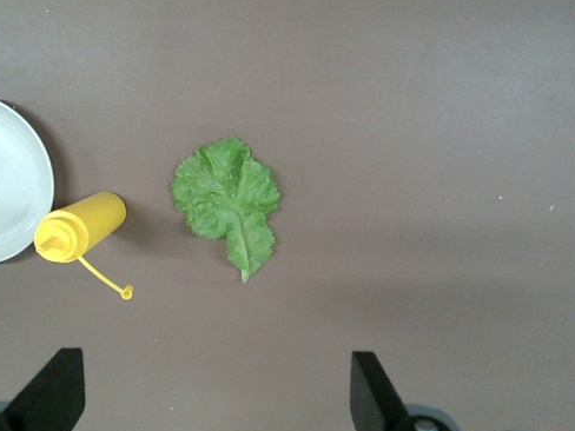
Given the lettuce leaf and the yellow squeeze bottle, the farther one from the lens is the lettuce leaf.
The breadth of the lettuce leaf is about 14.1 centimeters.
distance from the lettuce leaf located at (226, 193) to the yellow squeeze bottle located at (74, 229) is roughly 18.3 centimeters
